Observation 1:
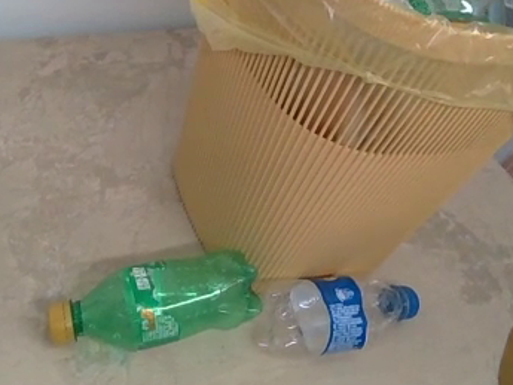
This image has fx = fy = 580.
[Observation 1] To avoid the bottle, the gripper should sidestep right.
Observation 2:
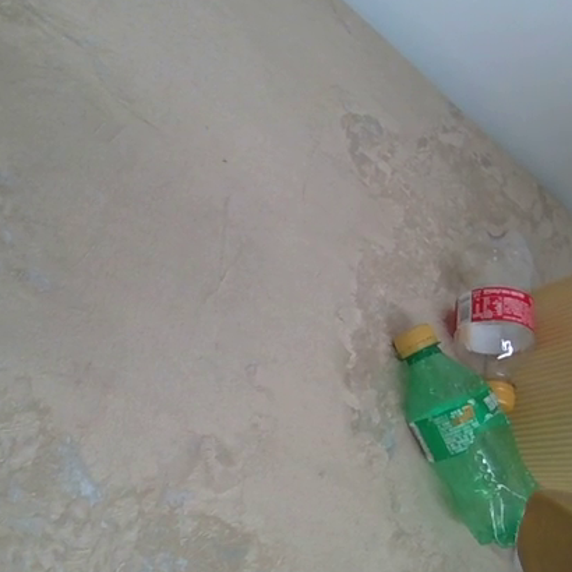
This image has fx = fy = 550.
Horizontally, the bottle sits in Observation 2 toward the right.
